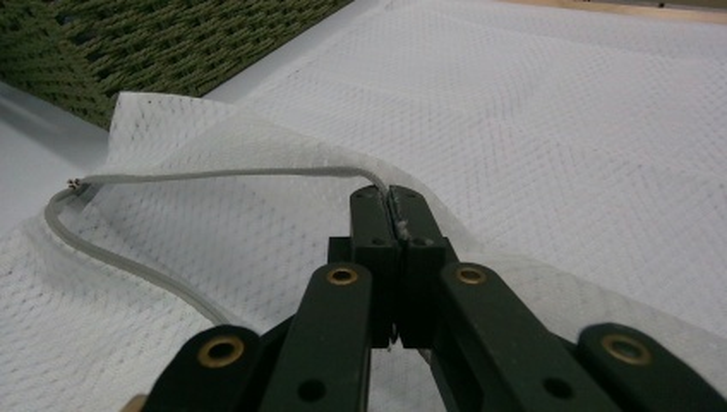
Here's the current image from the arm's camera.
which nearer pixel (59, 59) vs pixel (427, 304) = pixel (427, 304)
measured depth of pixel (210, 64) = 30.0 cm
depth of pixel (372, 57) = 32.4 cm
camera range to pixel (648, 121) = 23.1 cm
distance between pixel (59, 59) and pixel (372, 57) = 22.6 cm
camera distance difference pixel (496, 18) vs pixel (103, 249) = 16.3 cm
